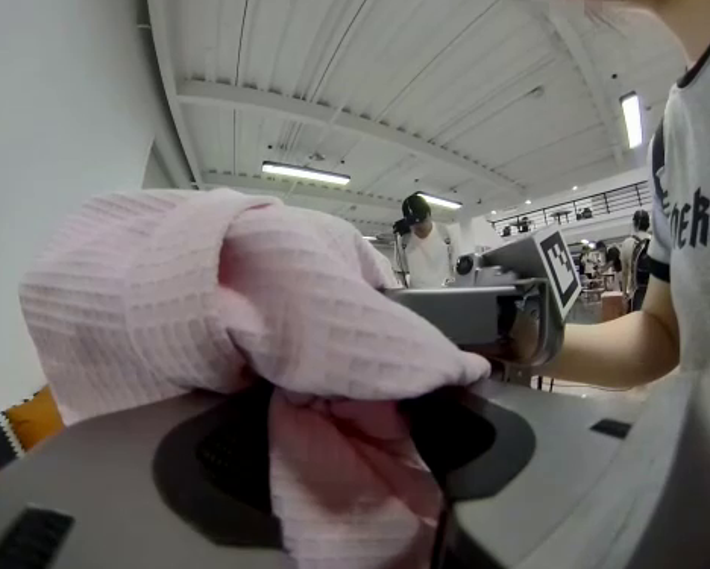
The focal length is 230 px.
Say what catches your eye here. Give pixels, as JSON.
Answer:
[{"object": "cloth", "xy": [326, 484]}]

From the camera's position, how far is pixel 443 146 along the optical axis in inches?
107.98

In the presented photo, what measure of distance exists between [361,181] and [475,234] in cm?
266.4

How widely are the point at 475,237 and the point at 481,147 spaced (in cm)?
213.9

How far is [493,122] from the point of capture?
2113 mm

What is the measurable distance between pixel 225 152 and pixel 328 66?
190.5 centimetres

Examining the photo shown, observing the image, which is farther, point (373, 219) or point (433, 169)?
point (373, 219)

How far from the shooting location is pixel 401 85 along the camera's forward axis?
168.7 cm

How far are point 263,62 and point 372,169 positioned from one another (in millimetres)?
2236

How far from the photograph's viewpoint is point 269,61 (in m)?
1.29

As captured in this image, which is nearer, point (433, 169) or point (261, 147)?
point (261, 147)

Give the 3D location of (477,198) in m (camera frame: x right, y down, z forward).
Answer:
(2.557, -1.746, 4.258)

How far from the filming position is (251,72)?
4.501ft

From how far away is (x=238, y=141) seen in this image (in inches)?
91.79

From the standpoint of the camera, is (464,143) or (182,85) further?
(464,143)

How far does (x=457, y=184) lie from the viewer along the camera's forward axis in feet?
12.25

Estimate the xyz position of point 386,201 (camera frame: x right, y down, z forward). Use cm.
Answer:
(63.6, -165.2, 432.7)

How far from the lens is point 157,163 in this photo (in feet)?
6.52
